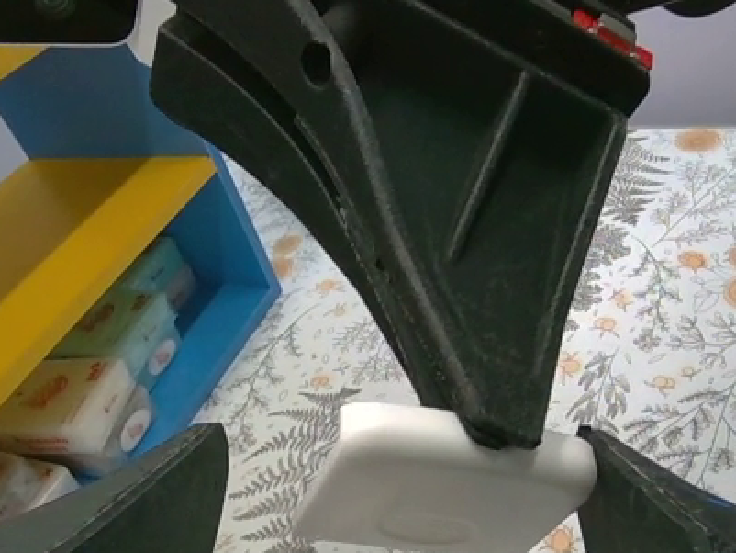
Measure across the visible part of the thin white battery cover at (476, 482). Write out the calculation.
Physical size ≈ 4.7 cm
Endpoints: (322, 465), (588, 496)
Size in pixels = √((588 - 322)² + (496 - 465)²) = 268 px
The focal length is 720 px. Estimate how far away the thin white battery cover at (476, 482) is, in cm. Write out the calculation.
Depth = focal length × physical size / size in pixels = 720 × 4.7 / 268 = 12.6 cm
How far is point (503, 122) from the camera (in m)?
0.144
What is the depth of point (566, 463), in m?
0.122
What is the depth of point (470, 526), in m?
0.132
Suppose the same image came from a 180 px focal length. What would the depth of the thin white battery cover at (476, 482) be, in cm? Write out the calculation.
Depth = focal length × physical size / size in pixels = 180 × 4.7 / 268 = 3.2 cm
